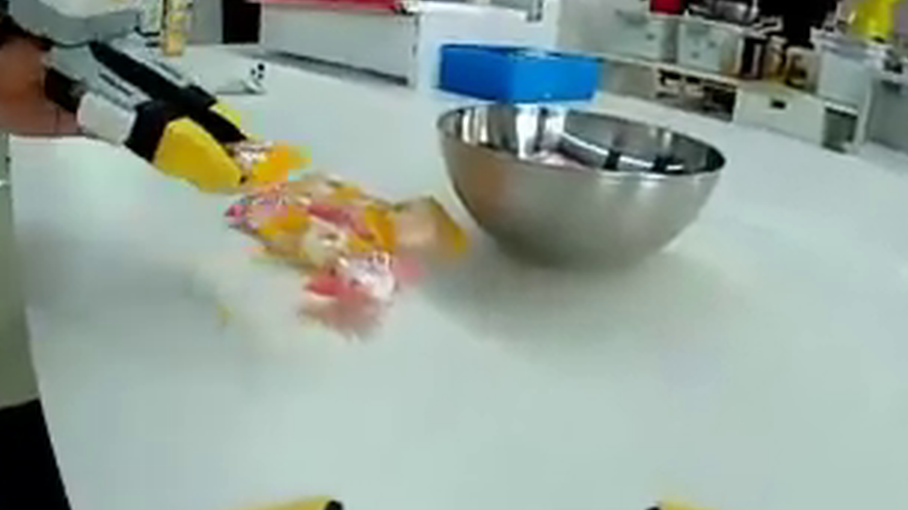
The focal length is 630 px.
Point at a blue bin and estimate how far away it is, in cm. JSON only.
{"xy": [520, 72], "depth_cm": 108.4}
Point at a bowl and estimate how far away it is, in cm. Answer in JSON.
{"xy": [565, 223], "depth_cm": 36.2}
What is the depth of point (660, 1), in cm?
289.8
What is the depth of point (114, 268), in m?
0.34
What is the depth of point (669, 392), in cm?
29.4
